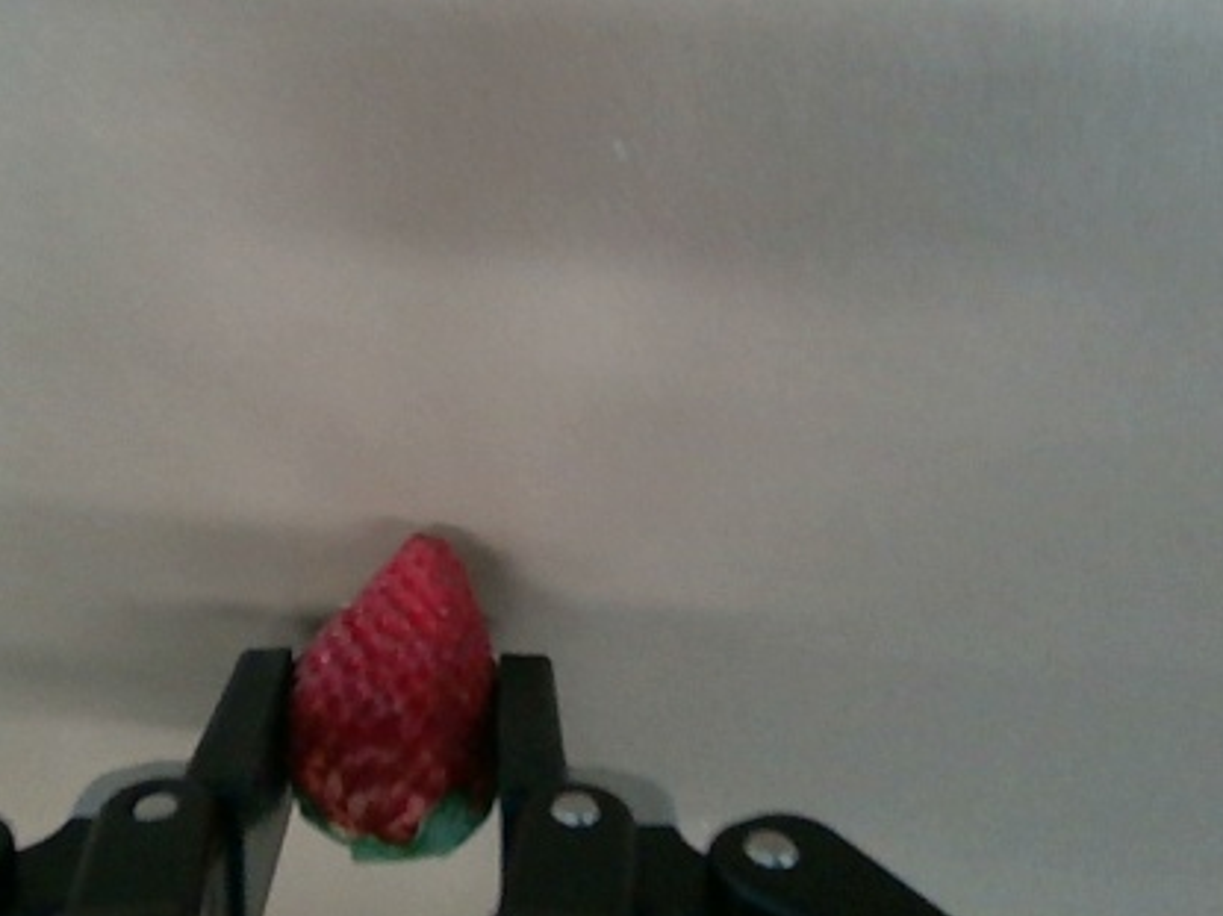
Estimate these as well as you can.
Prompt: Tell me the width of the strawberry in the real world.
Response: 2.5 cm

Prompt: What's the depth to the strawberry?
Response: 14.0 cm

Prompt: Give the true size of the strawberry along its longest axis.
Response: 3.7 cm

